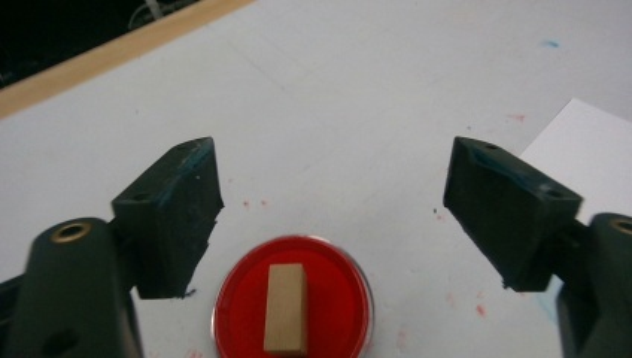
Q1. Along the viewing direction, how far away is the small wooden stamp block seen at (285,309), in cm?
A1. 13.5

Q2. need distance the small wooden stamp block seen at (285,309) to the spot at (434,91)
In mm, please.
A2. 201

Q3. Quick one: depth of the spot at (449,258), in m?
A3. 0.178

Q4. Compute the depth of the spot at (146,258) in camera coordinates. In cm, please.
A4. 7.5

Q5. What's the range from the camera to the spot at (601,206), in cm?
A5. 18.5

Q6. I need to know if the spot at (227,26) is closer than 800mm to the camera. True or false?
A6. True

